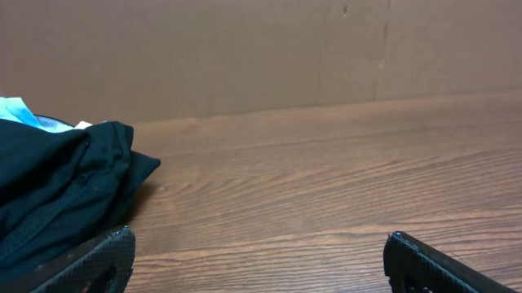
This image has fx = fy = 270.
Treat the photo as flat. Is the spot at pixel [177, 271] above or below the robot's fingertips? below
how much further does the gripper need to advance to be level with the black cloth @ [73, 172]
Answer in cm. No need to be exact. 15
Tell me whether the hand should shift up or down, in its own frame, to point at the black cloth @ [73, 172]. down
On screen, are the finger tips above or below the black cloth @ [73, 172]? below
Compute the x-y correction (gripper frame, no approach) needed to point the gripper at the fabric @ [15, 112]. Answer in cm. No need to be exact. 30 left and 3 down
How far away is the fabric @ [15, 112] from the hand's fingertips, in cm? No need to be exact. 38
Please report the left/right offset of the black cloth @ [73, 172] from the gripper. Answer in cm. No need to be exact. 19 left
